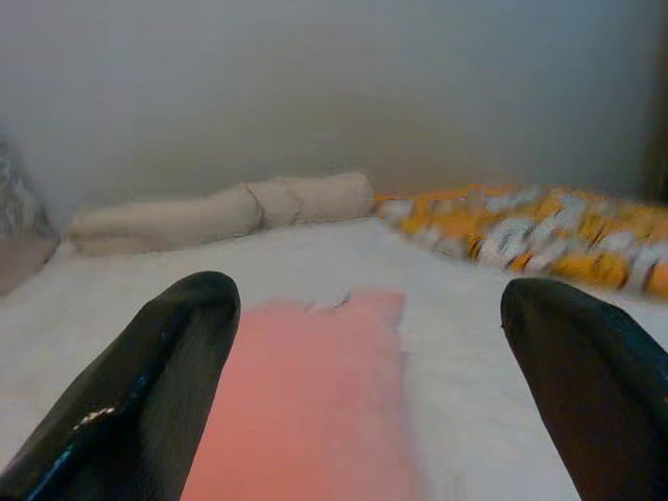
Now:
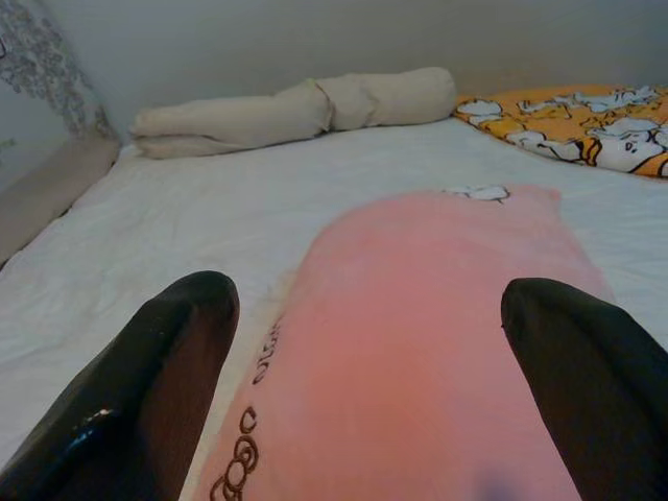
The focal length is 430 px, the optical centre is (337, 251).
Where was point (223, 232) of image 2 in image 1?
hidden
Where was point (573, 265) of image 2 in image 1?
[374, 363]
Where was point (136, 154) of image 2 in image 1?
[71, 251]
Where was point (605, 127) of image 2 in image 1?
[494, 225]
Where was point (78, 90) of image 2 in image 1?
[19, 193]
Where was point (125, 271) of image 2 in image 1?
[33, 372]
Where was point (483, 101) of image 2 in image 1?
[400, 200]
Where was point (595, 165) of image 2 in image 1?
[478, 261]
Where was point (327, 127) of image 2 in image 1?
[257, 225]
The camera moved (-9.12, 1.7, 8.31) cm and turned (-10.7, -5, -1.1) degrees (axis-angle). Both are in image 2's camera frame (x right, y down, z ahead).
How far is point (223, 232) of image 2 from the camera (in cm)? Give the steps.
Same point in image 1: hidden, so can't triangulate
Depth by eye ≈ 65.2 cm
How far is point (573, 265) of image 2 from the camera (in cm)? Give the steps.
Same point in image 1: (374, 363)
Lens distortion: small
Corrected for the turn = (374, 363) rotated by (10.7, 5, 1.1) degrees = (409, 282)
Shift in x = 409 - 573 = -164 px
Pixels from centre = 409 - 337 = 72 px
Depth = (focal length · move right - pixels from centre · move ahead) / shift = (430 · (-9.12) - 72 · 8.31) / (-164) = (-3921.6 - 598.32) / (-164) = -4519.92 / (-164) = 27.6 cm
